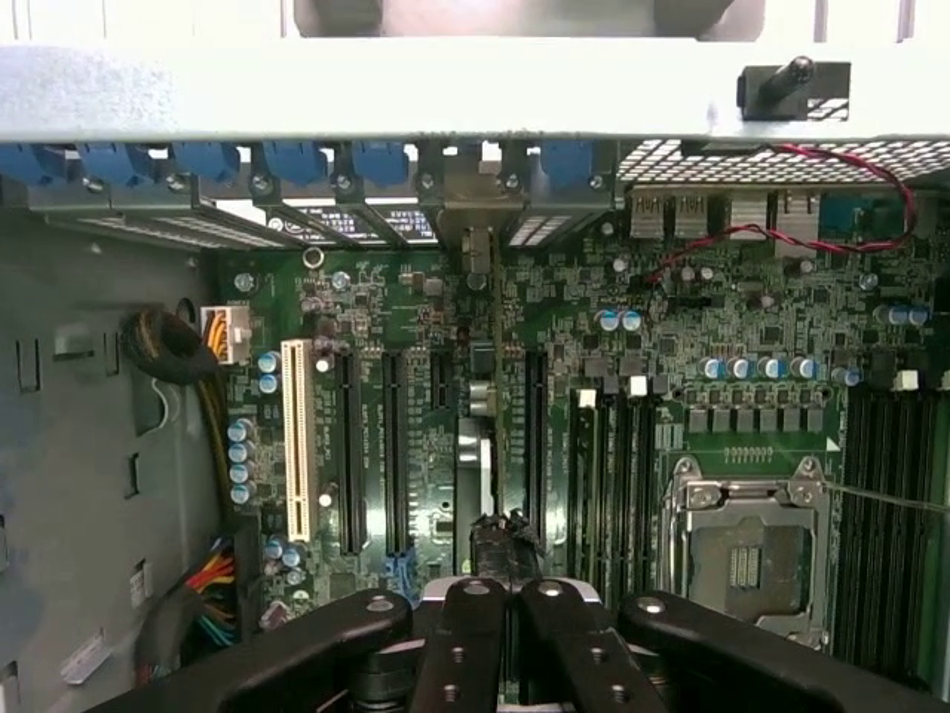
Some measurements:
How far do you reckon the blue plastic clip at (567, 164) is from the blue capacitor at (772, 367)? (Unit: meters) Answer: Approximately 0.163 m.
